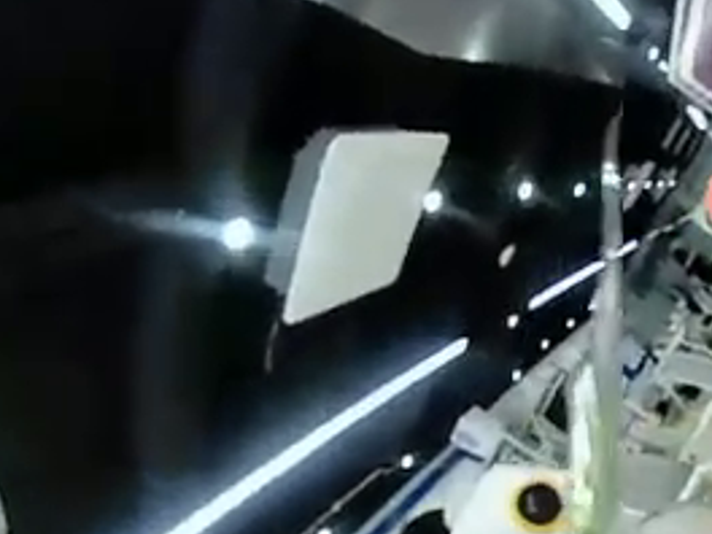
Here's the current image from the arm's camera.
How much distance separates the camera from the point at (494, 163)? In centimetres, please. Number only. 407.3
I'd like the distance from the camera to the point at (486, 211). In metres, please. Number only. 4.303
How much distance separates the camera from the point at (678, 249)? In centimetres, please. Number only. 515.3
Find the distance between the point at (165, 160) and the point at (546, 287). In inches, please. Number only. 169.6
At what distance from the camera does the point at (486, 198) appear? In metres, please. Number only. 4.215
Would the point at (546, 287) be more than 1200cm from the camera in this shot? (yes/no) No.
